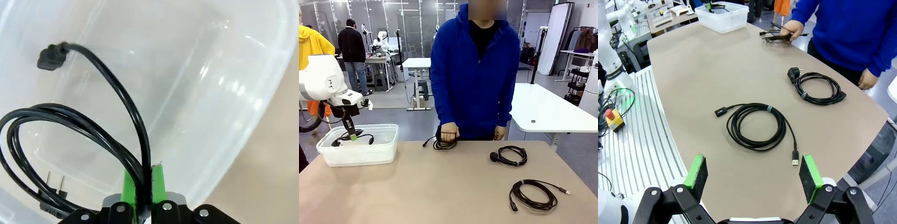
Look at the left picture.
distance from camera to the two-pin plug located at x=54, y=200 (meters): 0.15
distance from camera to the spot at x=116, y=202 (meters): 0.11
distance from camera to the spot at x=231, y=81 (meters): 0.20
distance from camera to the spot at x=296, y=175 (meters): 0.29
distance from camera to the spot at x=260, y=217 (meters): 0.31
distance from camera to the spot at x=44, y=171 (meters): 0.27
